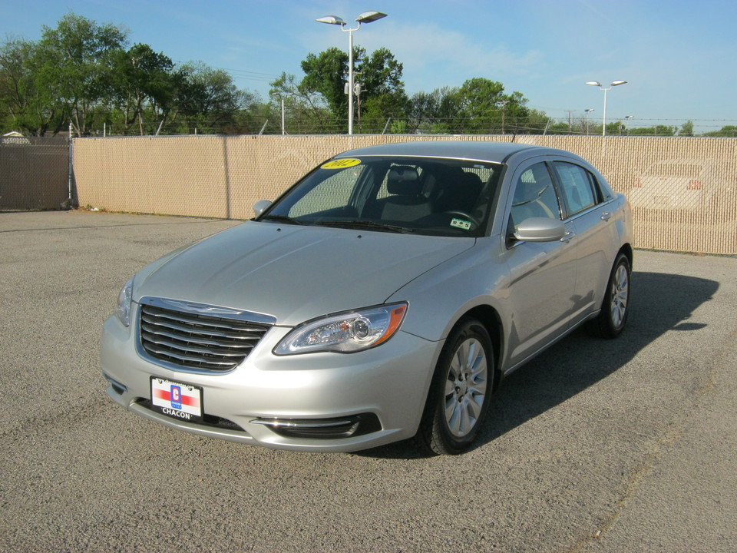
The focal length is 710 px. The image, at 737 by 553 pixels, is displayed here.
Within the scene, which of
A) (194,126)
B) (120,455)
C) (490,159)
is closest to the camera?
(120,455)

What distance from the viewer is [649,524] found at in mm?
2932

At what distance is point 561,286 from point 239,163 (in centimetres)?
1211

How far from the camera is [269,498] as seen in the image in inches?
123

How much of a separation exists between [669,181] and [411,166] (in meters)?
8.07

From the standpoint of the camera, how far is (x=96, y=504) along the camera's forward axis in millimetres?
3059

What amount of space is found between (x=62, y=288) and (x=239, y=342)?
17.6 feet

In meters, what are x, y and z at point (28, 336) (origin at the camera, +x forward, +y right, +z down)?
(5.72, -2.74, 0.48)

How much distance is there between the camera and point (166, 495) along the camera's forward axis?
10.3 ft

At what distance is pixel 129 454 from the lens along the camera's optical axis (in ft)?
11.6

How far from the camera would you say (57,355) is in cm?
520

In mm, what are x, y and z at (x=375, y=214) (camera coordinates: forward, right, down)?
(4305, 40, -374)

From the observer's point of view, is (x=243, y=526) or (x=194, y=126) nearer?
(x=243, y=526)

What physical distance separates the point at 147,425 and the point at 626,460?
2521 mm

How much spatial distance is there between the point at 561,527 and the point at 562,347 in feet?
9.33

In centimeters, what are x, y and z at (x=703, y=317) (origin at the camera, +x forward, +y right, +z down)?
(666, 314, 38)

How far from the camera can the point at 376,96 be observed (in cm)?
6900

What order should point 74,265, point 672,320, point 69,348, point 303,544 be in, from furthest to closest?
point 74,265 → point 672,320 → point 69,348 → point 303,544

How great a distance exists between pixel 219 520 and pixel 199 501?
201mm

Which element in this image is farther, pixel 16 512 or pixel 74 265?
pixel 74 265

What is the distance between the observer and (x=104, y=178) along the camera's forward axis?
18.2 m

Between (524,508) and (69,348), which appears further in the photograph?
(69,348)

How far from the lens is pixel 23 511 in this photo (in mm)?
2992
